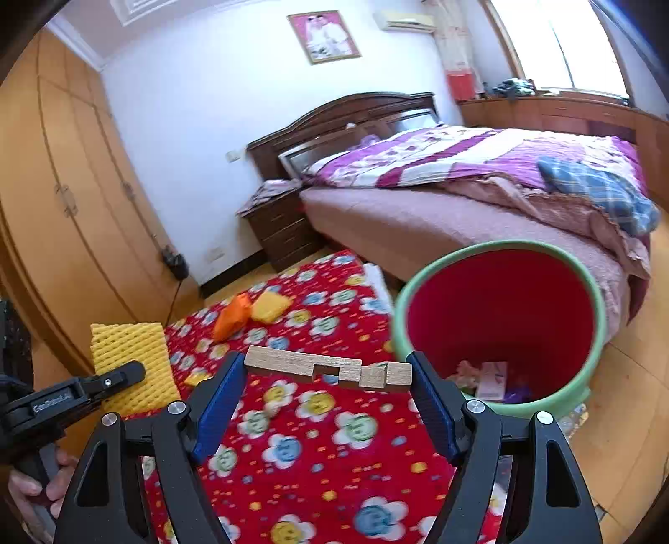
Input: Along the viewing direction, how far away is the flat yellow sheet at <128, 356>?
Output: Approx. 6.5 inches.
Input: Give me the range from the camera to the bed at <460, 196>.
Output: Approx. 30.3 inches.
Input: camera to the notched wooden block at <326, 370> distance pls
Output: Approx. 4.3 inches.
